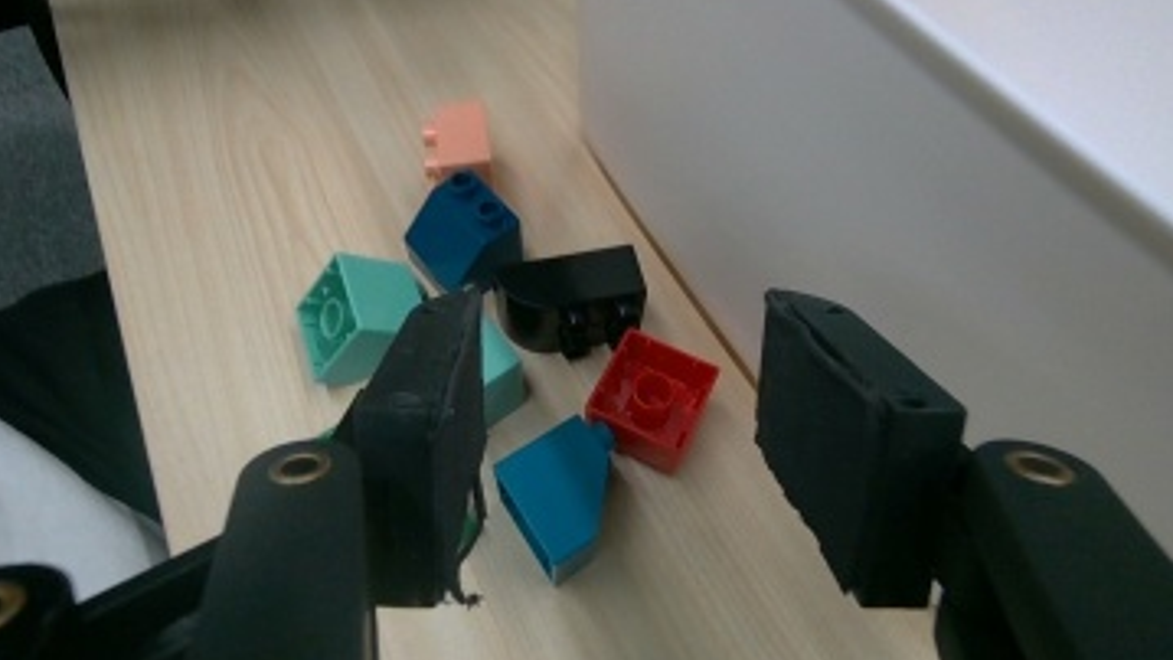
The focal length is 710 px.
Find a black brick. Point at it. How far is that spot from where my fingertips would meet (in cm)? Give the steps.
Where the fingertips would meet: at (616, 337), depth ≈ 11.2 cm
Black brick: at (573, 295), depth ≈ 22.4 cm
Ahead = object depth − fingertip depth = 22.4 − 11.2 = 11.2 cm
Right of the fingertips ≈ -0.5 cm
Down from the fingertips ≈ -0.7 cm
Distance = √(ahead² + right² + down²) = √(11.2² + (-0.5)² + (-0.7)²) = 11.2 cm
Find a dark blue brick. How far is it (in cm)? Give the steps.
Position in the image: (462, 230)
Edge pixels: (428, 273), (502, 199)
Apparent size = √((502 − 428)² + (273 − 199)²) = 105 px
Physical size ≈ 3.8 cm
Depth = focal length × physical size ÷ apparent size = 710 × 3.8 ÷ 105 = 25.7 cm
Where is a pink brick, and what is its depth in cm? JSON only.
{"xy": [459, 138], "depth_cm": 26.0}
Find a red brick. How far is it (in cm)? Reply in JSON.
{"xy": [658, 396], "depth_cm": 22.4}
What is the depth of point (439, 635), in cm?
19.9
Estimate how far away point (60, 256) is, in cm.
102.4
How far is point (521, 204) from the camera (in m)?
0.282
